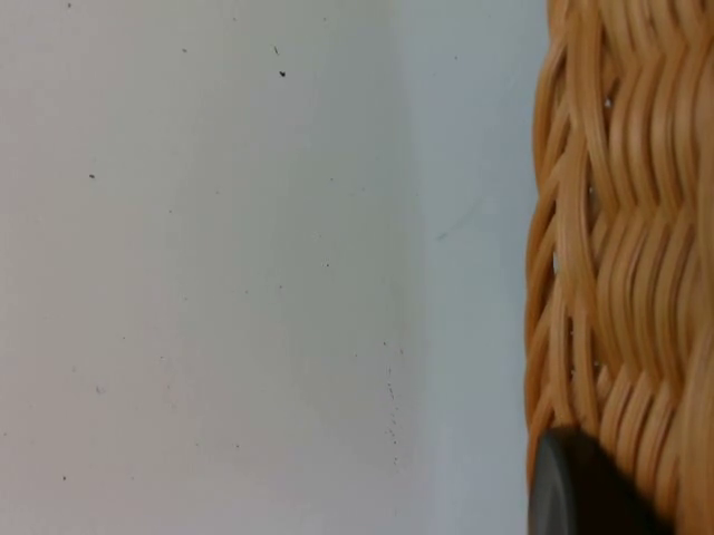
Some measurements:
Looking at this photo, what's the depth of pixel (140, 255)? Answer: 28.0 centimetres
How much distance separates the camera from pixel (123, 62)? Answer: 27.9 centimetres
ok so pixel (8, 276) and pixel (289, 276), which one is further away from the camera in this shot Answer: pixel (289, 276)
